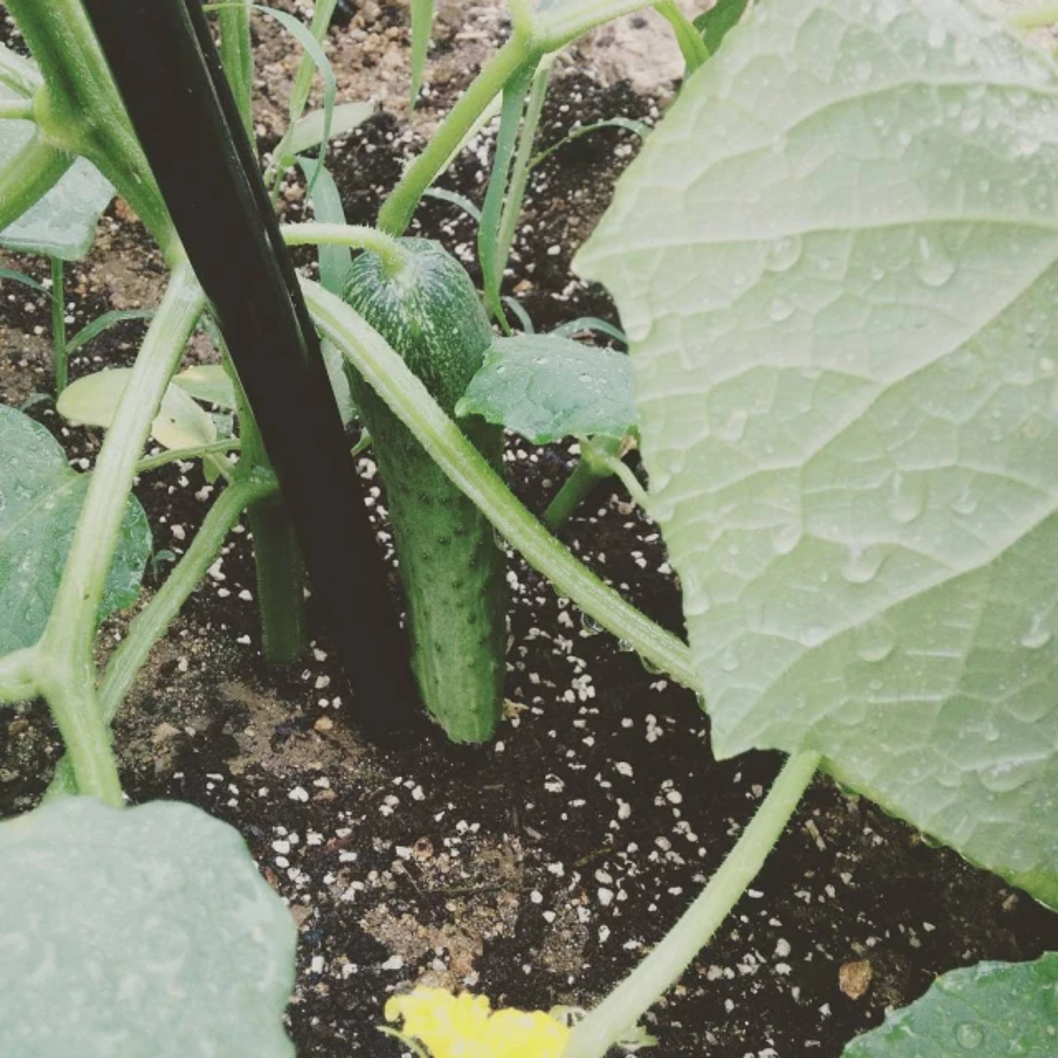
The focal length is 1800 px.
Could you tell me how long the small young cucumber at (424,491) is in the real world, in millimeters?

approx. 146 mm

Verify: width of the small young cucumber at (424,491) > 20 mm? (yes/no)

yes

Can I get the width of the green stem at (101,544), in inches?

approx. 0.4 in

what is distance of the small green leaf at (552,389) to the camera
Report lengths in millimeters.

approx. 450 mm

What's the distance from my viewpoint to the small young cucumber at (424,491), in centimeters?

approx. 51.6 cm

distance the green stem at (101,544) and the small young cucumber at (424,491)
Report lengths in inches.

approx. 5.1 in

